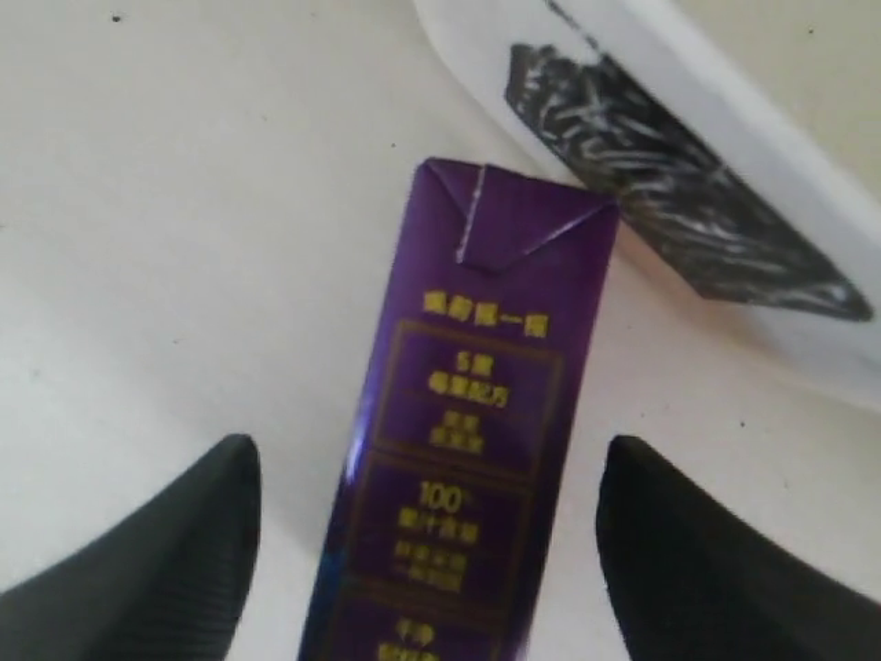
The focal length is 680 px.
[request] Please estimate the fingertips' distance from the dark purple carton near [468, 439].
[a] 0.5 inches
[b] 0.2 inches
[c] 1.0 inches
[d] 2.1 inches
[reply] [c]
